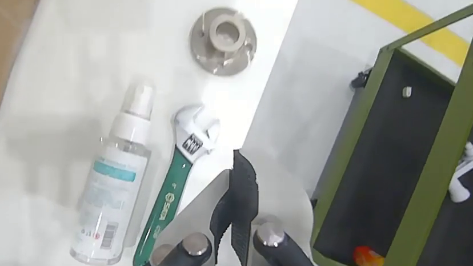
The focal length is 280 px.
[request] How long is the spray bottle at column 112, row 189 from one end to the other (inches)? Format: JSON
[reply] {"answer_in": 5.5}
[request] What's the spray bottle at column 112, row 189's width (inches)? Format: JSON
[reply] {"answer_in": 1.5}
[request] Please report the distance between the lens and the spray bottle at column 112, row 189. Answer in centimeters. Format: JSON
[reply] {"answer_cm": 19.9}
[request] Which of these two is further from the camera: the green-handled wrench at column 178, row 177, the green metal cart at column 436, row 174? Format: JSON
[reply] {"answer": "green metal cart"}
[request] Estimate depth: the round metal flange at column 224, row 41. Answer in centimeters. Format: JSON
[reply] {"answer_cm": 21.8}
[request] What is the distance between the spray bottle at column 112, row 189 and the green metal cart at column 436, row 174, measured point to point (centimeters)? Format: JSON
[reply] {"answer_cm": 53.7}
